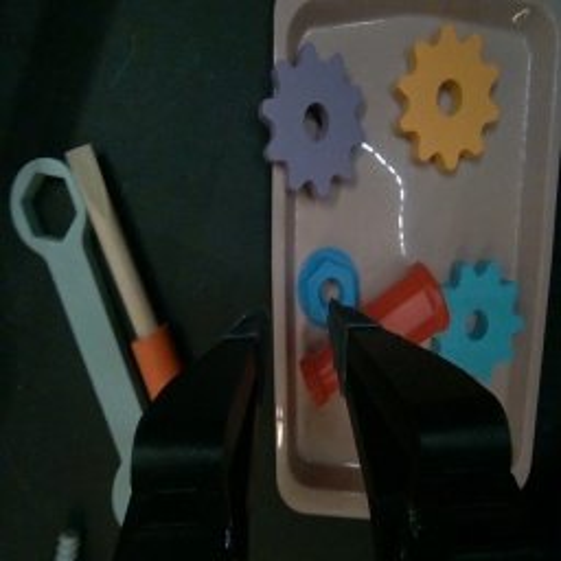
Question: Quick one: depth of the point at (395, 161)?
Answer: 16.0 cm

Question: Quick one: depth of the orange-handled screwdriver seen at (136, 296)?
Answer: 15.4 cm

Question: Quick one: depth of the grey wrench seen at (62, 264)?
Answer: 15.3 cm

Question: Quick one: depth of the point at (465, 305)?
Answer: 16.2 cm

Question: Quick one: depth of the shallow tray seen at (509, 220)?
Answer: 16.6 cm

